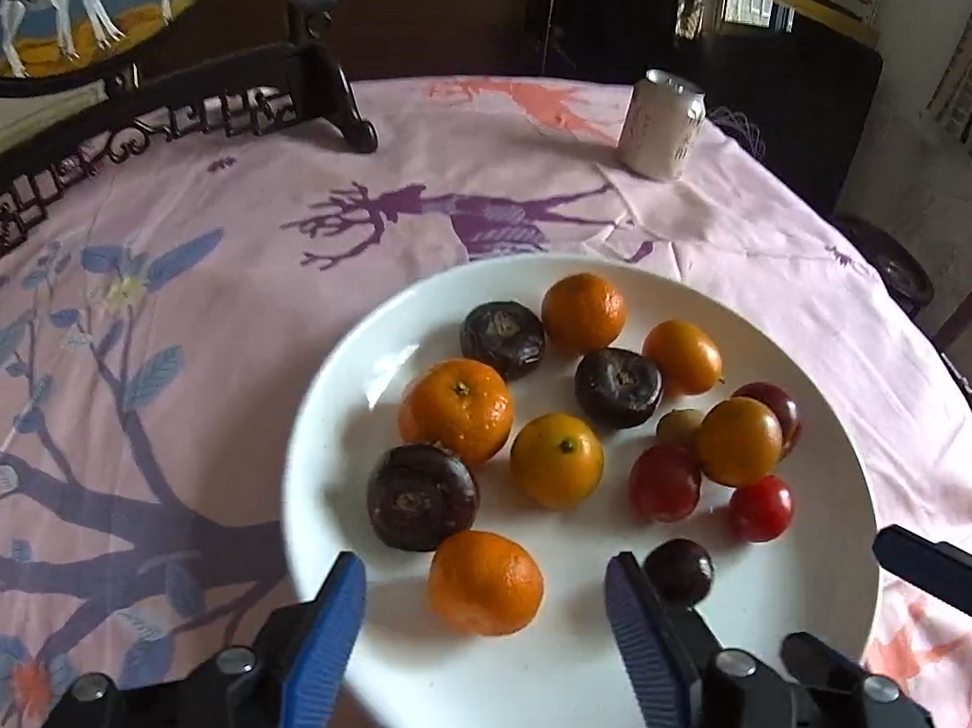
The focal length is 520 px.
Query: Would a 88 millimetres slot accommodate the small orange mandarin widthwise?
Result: yep
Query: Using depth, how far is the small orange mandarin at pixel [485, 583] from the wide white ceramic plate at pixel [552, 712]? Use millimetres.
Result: about 58 millimetres
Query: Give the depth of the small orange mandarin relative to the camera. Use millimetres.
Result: about 154 millimetres
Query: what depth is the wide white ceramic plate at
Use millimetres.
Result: about 162 millimetres
